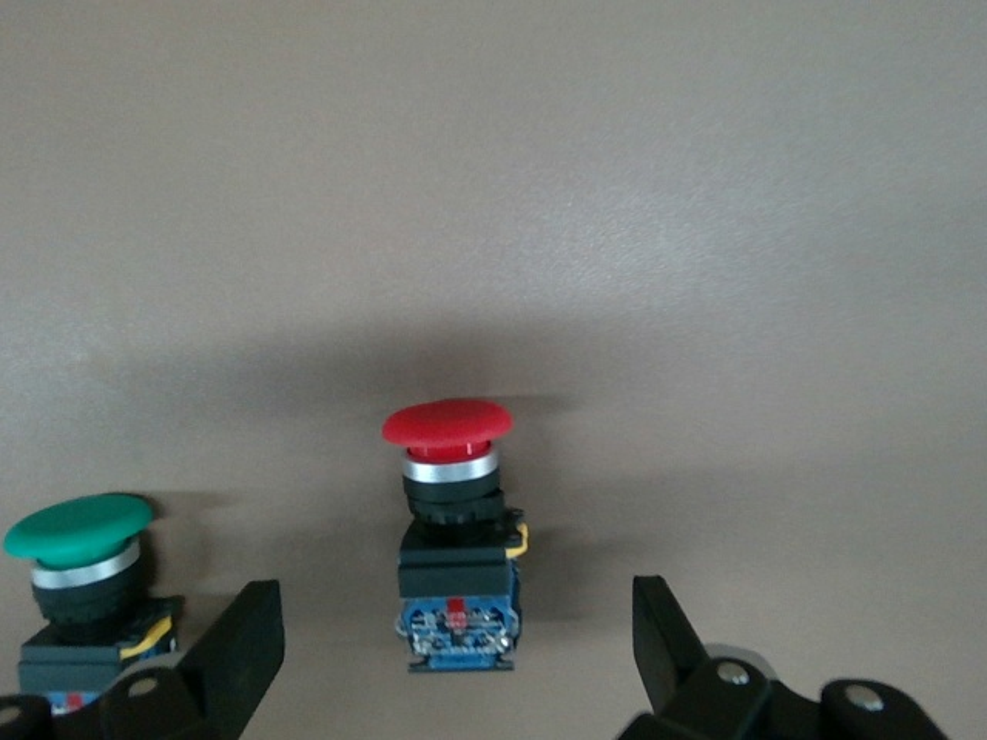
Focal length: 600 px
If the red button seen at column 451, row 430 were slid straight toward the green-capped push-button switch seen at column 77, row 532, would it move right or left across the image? Left
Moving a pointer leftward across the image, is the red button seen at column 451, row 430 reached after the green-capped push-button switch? No
